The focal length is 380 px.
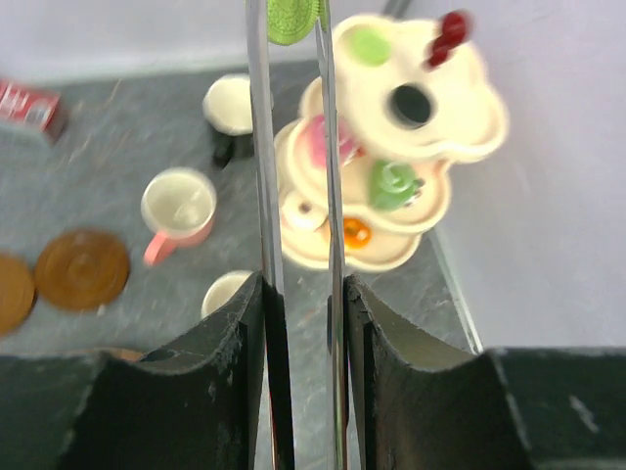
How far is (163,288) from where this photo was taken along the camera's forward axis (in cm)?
51.9

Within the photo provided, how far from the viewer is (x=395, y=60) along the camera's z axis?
408 millimetres

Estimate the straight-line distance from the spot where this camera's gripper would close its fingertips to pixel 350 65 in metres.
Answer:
0.301

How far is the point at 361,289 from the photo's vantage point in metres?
0.124

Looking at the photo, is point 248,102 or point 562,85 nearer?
point 562,85

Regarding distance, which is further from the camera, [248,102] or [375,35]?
[248,102]

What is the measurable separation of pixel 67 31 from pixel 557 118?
0.648 m

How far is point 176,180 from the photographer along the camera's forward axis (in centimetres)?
46.8

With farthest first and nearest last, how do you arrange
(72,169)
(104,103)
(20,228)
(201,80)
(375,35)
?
(201,80) > (104,103) > (72,169) > (20,228) > (375,35)

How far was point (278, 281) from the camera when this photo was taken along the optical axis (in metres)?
0.128

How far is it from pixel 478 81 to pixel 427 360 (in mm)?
427

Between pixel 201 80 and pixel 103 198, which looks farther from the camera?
pixel 201 80

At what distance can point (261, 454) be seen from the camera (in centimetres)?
48.7

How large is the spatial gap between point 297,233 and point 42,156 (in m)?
0.375

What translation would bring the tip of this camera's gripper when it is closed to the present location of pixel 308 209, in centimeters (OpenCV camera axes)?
(-0.2, -5.8, 41.5)

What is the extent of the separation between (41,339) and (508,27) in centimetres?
69.4

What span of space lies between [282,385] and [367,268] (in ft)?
1.525

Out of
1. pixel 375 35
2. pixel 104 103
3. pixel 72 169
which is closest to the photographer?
pixel 375 35

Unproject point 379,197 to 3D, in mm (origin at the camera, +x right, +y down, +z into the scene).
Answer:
(79, -46, 448)

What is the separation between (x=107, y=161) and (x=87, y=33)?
18.2 centimetres

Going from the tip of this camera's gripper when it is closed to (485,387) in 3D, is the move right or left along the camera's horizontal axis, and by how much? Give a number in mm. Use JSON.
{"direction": "right", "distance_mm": 19}

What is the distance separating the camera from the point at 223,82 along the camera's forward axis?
0.504m

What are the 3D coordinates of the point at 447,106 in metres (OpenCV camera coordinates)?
(0.141, -0.135, 0.396)

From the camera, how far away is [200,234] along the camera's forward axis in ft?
1.559

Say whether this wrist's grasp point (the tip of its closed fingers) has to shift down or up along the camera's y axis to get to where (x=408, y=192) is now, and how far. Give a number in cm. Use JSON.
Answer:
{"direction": "up", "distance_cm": 6.9}

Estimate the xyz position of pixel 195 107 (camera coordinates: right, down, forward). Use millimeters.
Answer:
(-185, -205, 607)

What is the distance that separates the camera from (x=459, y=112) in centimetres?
39.7
